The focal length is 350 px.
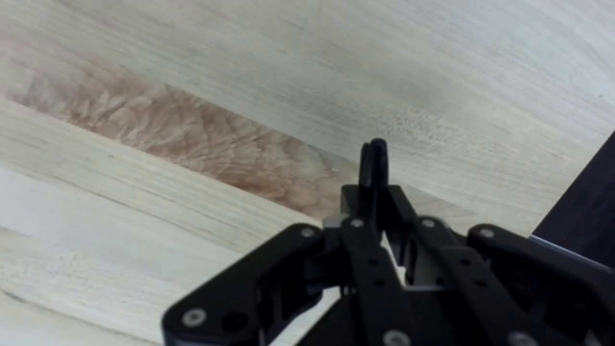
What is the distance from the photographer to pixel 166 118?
0.192 metres

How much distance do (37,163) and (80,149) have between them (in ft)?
0.094

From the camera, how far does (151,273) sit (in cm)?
23.2

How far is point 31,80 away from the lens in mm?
185

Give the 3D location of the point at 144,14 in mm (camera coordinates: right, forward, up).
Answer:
(-80, 172, 78)

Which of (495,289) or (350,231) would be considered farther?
(350,231)

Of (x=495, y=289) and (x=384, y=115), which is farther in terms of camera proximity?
(x=384, y=115)

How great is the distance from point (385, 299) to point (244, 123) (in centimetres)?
13.5

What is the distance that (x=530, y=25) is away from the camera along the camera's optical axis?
0.172 metres

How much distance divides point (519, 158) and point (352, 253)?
146 mm

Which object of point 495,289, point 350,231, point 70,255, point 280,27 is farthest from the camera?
point 70,255

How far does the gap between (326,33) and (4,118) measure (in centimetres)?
18.1

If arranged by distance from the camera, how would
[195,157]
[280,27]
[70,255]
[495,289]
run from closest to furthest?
[495,289] → [280,27] → [195,157] → [70,255]

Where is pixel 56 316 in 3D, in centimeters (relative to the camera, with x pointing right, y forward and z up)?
(-17.8, 24.9, -10.1)

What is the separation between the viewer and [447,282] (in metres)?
0.093

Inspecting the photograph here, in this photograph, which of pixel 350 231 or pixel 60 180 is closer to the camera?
pixel 350 231

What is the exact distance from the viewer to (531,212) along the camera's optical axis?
0.211 metres

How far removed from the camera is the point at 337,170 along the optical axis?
7.98 inches

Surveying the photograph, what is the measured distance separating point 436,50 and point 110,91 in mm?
171

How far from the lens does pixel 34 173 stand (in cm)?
20.6

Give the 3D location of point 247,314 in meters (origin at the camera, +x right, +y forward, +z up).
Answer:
(-0.015, 0.086, -0.034)

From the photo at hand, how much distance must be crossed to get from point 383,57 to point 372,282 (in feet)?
0.415

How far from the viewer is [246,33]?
0.175m
